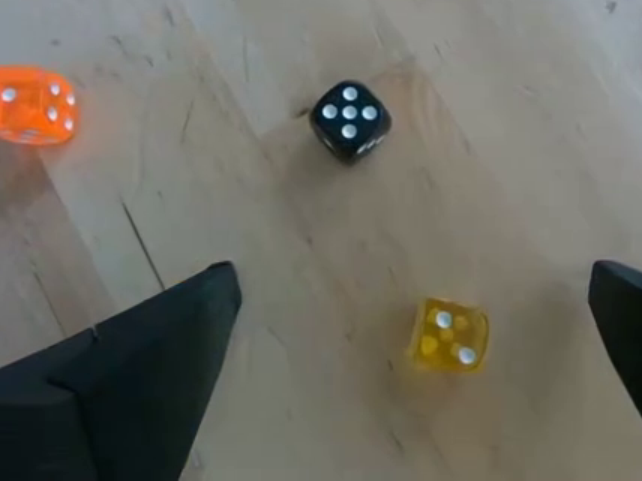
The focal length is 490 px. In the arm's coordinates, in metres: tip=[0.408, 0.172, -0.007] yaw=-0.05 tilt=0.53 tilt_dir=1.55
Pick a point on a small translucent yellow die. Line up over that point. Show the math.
Small translucent yellow die: at (449, 339)
Spot straight below the gripper: (426, 291)
Offset right in the image ≈ 0.003 m
Offset up in the image ≈ -0.010 m
Image right, in the arm's axes = (cos(yaw), sin(yaw)) = (cos(-0.05), sin(-0.05)) = (0.999, -0.050)
Image up, in the arm's axes = (-sin(yaw), cos(yaw)) = (0.050, 0.999)
Move = offset right × image right + offset up × image up = 0.003 × (0.999, -0.050) + (-0.010) × (0.050, 0.999) = (0.002, -0.010) m
Target = tip + move = (0.408, 0.172) + (0.002, -0.010) = (0.410, 0.162) m
Length of the move = √(0.002² + (-0.010)²) = 0.010 m
Lined up before the move (within 0.02 m)? 0.010 < 0.02, so yes
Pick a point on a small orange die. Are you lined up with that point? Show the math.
Small orange die: at (26, 93)
Spot straight below the gripper: (426, 291)
Offset right in the image ≈ -0.086 m
Offset up in the image ≈ 0.041 m
Image right, in the arm's axes = (cos(yaw), sin(yaw)) = (cos(-0.05), sin(-0.05)) = (0.999, -0.050)
Image up, in the arm's axes = (-sin(yaw), cos(yaw)) = (0.050, 0.999)
Move = offset right × image right + offset up × image up = -0.086 × (0.999, -0.050) + 0.041 × (0.050, 0.999) = (-0.084, 0.045) m
Target = tip + move = (0.408, 0.172) + (-0.084, 0.045) = (0.324, 0.217) m
Length of the move = √((-0.084)² + 0.045²) = 0.095 m
Lined up (within 0.02 m)? 0.095 ≥ 0.02, so no
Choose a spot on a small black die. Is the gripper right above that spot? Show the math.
Small black die: at (348, 113)
Spot straight below the gripper: (426, 291)
Offset right in the image ≈ -0.017 m
Offset up in the image ≈ 0.037 m
Image right, in the arm's axes = (cos(yaw), sin(yaw)) = (cos(-0.05), sin(-0.05)) = (0.999, -0.050)
Image up, in the arm's axes = (-sin(yaw), cos(yaw)) = (0.050, 0.999)
Move = offset right × image right + offset up × image up = -0.017 × (0.999, -0.050) + 0.037 × (0.050, 0.999) = (-0.015, 0.038) m
Target = tip + move = (0.408, 0.172) + (-0.015, 0.038) = (0.393, 0.210) m
Length of the move = √((-0.015)² + 0.038²) = 0.041 m
Lined up (within 0.02 m)? 0.041 ≥ 0.02, so no
